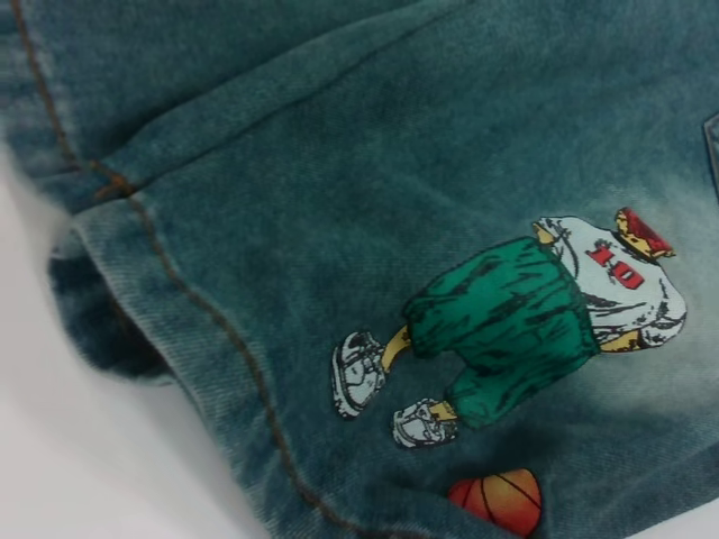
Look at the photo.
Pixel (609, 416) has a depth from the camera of 0.234 metres.
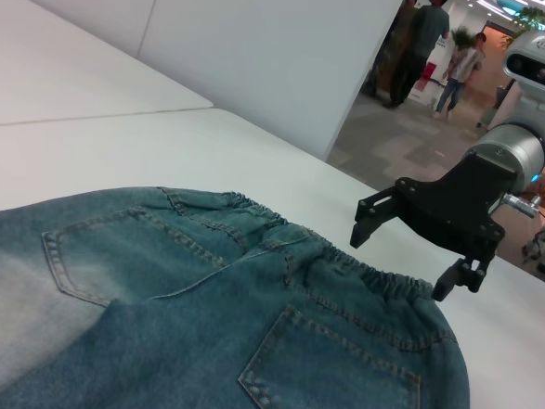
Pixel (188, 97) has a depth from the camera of 0.910 metres.
